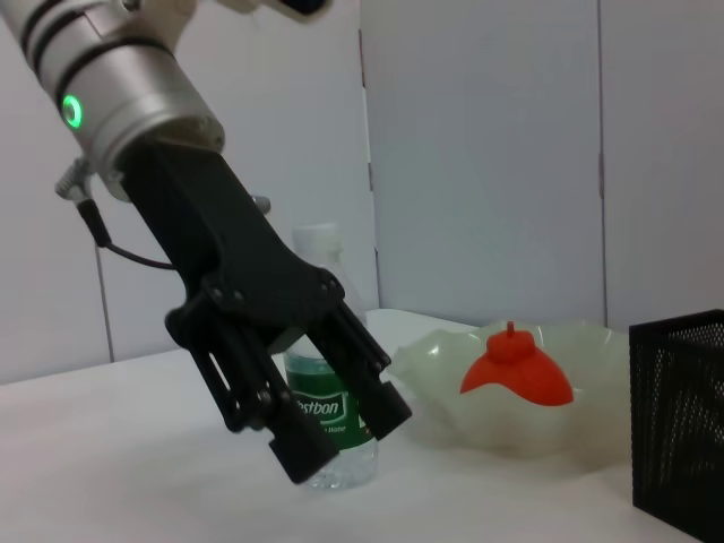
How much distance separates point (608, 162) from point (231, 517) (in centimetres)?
52.2

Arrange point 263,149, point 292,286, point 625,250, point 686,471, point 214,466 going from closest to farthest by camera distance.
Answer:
point 292,286, point 686,471, point 214,466, point 625,250, point 263,149

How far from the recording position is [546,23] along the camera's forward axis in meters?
0.762

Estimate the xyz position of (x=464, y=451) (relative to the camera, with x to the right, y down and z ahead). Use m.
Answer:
(0.069, 0.131, 0.502)

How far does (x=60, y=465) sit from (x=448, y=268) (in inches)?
21.94

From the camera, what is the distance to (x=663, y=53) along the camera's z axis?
2.167 ft

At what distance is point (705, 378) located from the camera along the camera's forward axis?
0.348 m

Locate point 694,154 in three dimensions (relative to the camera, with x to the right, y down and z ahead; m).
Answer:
(0.304, -0.112, 0.649)

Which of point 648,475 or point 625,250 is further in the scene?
point 625,250

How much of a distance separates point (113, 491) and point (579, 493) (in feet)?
1.032

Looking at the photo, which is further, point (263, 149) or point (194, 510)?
point (263, 149)

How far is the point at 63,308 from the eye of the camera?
83.5 centimetres

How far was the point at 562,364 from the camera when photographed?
2.016 ft

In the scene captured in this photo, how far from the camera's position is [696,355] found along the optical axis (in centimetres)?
35.1

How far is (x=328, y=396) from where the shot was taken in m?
0.445

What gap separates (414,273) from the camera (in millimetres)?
1003

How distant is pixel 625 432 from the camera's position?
0.483 meters

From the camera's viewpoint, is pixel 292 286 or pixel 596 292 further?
pixel 596 292

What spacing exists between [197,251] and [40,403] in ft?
1.666

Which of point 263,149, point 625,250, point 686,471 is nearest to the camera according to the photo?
point 686,471

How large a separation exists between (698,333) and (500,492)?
15.5 centimetres

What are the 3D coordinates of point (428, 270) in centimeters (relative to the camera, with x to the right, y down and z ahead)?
(8.4, -0.3, 97.8)

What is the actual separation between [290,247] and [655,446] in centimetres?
67.5
